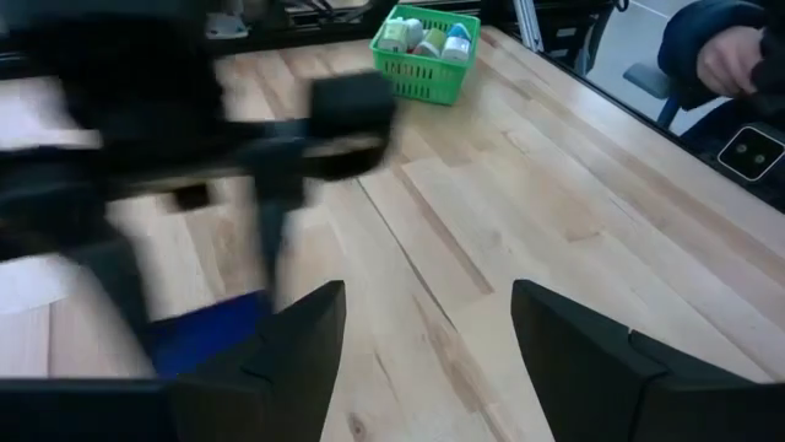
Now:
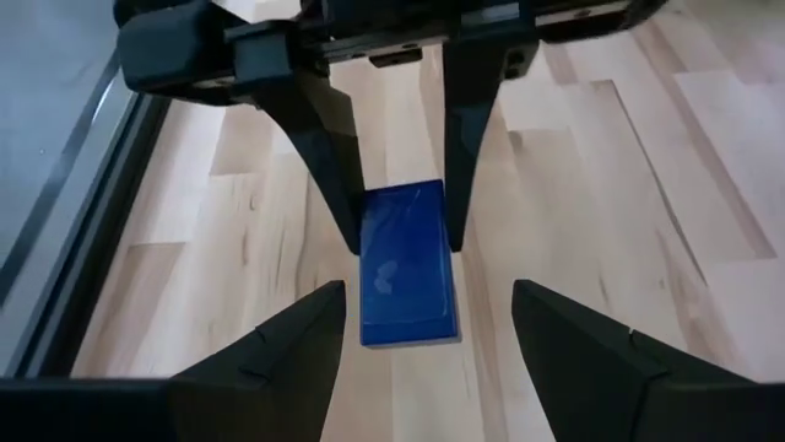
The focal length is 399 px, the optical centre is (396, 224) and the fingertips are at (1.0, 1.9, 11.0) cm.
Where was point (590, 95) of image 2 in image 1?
[341, 190]
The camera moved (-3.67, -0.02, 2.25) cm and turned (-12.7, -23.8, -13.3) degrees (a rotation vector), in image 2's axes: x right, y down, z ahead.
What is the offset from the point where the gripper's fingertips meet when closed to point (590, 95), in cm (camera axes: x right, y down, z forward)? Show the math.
Match in image 1: (341, 190)
Lens distortion: small
With the camera's turn undone = (341, 190) rotated by (12.7, 23.8, 13.3) degrees = (532, 102)
Parallax in x = 532 - 590 = -58 px
Pixels from centre = 532 - 396 = 136 px
Depth = (focal length × move right - pixels from centre × move ahead) / parallax = (399 × (-3.67) - 136 × 2.25) / (-58) = (-1464.33 - 306) / (-58) = -1770.33 / (-58) = 30.5 cm
Right of the camera ≈ 15.0 cm
Down from the camera ≈ -10.0 cm
Offset = (right, down, depth) - fingertips = (15.0, -10.0, 30.5) - (1.0, 1.9, 11.0) = (14.0, -11.9, 19.5) cm
If I closed now, would that point be between the fingertips? no
